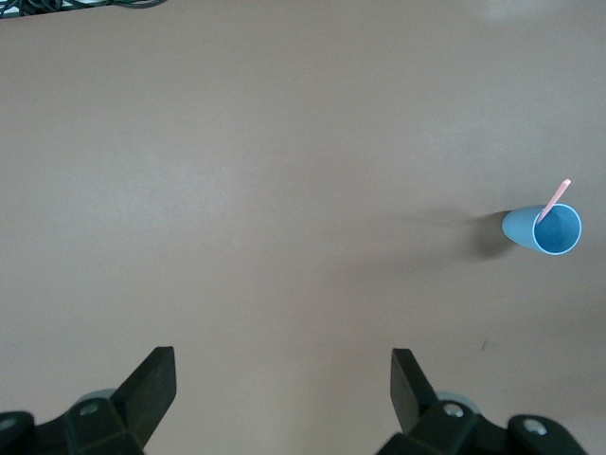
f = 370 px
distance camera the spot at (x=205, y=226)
Depth: 63.2 centimetres.
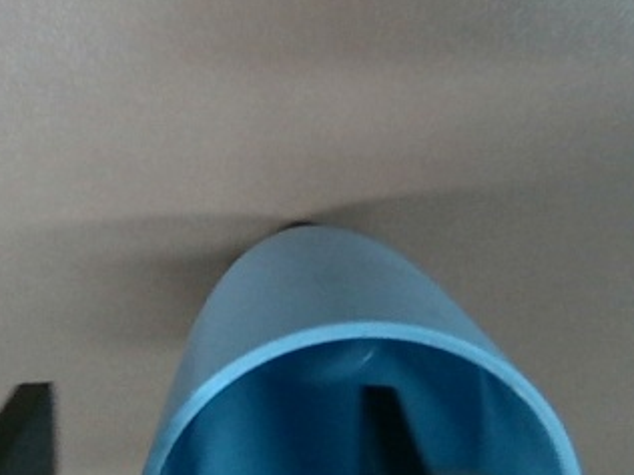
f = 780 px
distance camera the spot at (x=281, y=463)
Depth: 19.5 centimetres.
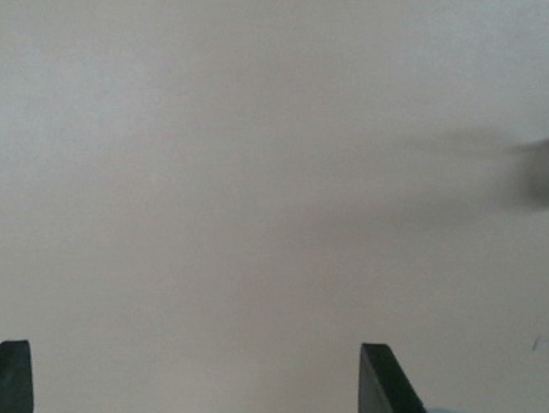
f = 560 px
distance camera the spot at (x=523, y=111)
Depth: 65.1 centimetres.
